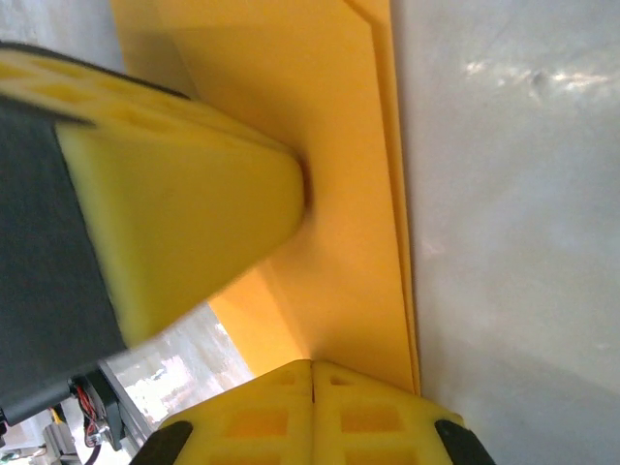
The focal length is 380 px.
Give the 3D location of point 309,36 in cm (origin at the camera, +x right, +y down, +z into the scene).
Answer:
(0.0, -3.4, 6.4)

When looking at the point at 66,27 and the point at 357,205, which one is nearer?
the point at 357,205

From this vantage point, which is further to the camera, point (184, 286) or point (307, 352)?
point (307, 352)

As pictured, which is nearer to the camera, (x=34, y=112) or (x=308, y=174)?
(x=34, y=112)

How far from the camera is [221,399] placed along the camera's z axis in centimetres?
7.1

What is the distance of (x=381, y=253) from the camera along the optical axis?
68mm

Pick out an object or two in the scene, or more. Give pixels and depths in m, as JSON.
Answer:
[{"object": "paper", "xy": [339, 136], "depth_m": 0.067}]

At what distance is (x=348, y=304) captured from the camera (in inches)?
3.09

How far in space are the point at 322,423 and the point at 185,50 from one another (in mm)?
88

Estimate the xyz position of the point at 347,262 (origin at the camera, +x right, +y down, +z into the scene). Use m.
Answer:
(0.007, 0.005, 0.075)

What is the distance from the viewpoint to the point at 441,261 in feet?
0.200

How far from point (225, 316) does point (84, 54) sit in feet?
0.363

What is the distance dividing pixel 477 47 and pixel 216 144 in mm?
39

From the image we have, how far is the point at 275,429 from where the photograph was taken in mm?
66

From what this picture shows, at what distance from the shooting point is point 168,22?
94mm

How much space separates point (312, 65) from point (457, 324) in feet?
0.164

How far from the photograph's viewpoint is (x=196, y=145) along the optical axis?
0.187 ft

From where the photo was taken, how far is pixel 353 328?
0.080m
